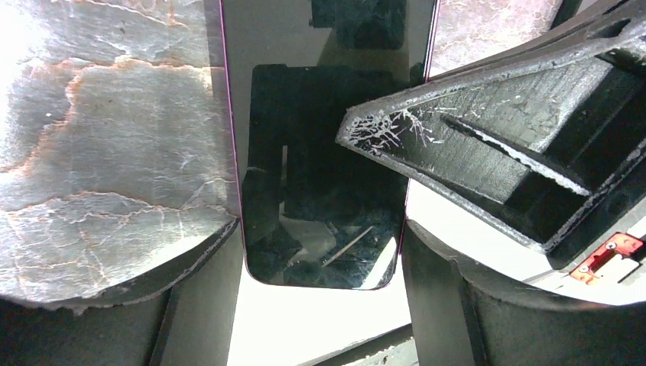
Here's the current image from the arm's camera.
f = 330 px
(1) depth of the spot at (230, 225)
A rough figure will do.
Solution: It's roughly 13cm from the lens.
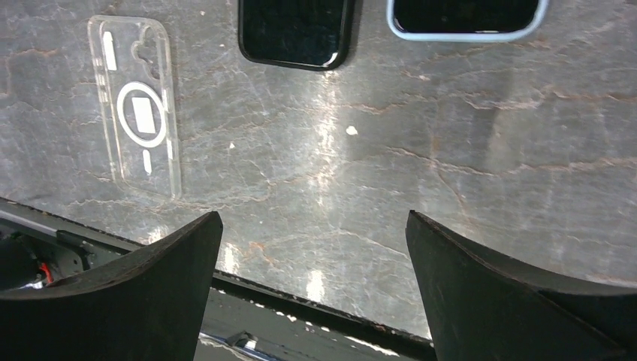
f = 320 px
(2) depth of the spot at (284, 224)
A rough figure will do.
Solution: It's roughly 26cm from the lens.
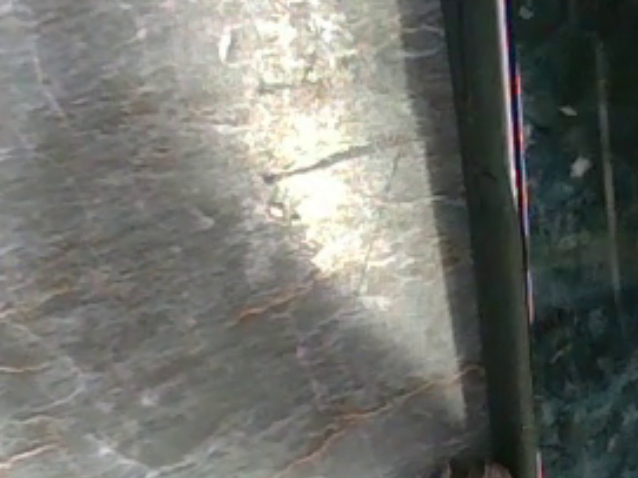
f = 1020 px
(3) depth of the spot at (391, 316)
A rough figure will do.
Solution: It's roughly 14cm from the lens.
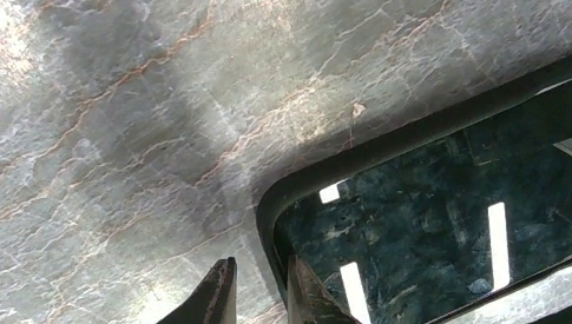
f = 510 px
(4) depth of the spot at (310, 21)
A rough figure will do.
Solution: It's roughly 13cm from the lens.
